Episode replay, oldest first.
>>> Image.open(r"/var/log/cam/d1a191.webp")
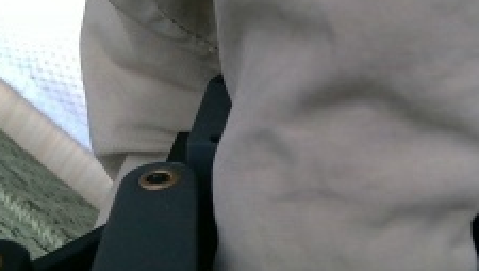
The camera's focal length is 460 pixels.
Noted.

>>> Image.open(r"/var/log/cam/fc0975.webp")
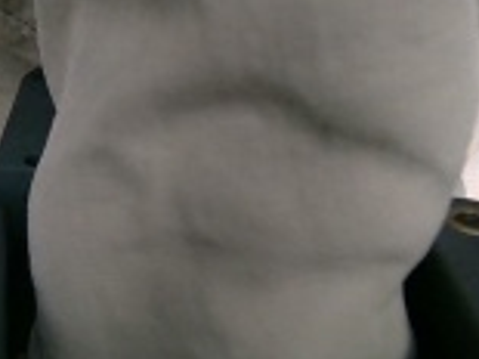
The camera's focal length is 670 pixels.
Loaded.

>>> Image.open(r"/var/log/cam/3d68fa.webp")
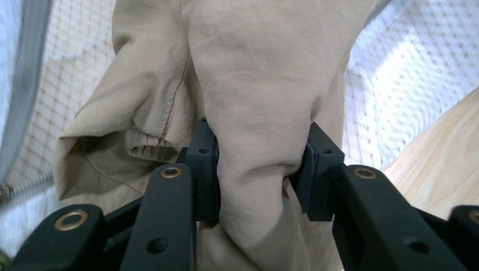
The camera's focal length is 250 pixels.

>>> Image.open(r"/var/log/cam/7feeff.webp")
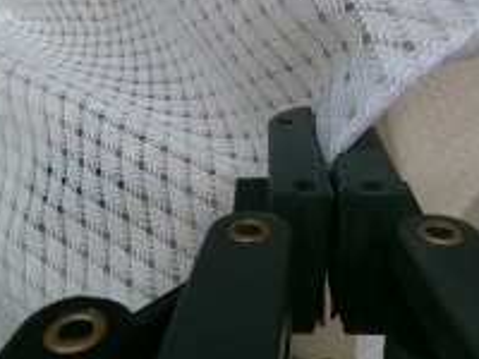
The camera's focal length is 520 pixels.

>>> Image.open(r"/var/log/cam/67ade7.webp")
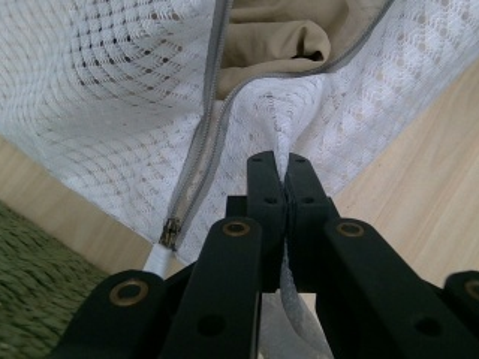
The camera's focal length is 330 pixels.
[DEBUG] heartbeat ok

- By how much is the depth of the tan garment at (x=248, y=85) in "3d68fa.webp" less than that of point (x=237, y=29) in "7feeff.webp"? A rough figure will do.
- 91 mm
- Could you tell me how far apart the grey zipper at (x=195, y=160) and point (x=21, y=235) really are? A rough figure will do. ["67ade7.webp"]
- roughly 98 mm
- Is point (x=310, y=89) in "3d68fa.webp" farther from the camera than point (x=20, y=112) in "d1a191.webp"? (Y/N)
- N
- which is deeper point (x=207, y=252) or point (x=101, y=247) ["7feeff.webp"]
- point (x=101, y=247)
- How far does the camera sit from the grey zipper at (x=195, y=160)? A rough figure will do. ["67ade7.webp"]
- roughly 180 mm
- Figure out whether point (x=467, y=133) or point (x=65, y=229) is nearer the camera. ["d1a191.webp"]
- point (x=467, y=133)
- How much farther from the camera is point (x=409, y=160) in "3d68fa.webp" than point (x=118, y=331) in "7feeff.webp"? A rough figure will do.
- 87 mm
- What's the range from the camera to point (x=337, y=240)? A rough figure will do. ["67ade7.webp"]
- roughly 71 mm
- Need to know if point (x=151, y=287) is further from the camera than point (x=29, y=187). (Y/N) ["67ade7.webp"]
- N
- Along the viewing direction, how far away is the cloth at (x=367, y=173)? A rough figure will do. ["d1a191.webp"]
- roughly 61 mm
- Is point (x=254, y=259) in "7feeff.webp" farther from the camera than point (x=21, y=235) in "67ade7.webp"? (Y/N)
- N
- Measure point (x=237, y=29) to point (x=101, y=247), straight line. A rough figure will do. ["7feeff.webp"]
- roughly 78 mm
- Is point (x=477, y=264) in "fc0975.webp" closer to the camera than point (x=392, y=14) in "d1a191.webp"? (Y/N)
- N
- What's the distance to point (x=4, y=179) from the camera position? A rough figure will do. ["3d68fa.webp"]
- roughly 125 mm
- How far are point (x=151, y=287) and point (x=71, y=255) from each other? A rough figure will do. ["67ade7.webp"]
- roughly 151 mm
